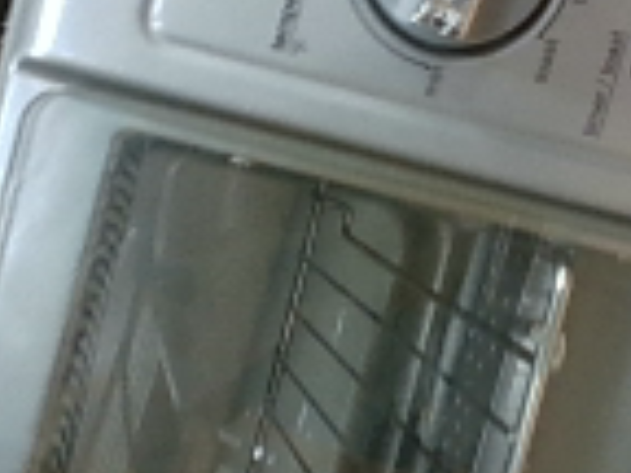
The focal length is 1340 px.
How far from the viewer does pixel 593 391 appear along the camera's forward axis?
0.268 metres

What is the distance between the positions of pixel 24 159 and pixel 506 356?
103 mm

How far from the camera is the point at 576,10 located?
0.249 m

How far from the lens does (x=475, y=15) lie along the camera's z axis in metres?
0.241

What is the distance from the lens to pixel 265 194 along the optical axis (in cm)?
26.8

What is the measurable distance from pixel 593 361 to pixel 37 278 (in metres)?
0.111

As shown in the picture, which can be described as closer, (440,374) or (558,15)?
(558,15)

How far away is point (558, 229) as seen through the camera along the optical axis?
25.8 centimetres

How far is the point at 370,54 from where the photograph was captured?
24.9 centimetres

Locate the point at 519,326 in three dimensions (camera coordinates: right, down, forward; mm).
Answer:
(41, 18, 270)

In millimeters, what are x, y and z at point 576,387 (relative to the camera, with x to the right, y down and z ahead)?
(52, 30, 268)

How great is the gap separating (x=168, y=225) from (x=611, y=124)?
0.290ft

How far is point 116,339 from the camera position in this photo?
272mm

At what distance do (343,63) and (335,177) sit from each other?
2.2cm

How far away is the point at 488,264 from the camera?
10.68 inches

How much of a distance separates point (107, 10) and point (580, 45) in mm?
89

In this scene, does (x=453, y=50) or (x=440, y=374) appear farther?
(x=440, y=374)

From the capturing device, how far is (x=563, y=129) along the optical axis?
0.252m

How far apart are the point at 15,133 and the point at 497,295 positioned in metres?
0.101

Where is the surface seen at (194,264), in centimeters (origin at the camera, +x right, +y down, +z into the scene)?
(-2.4, 0.6, 27.1)
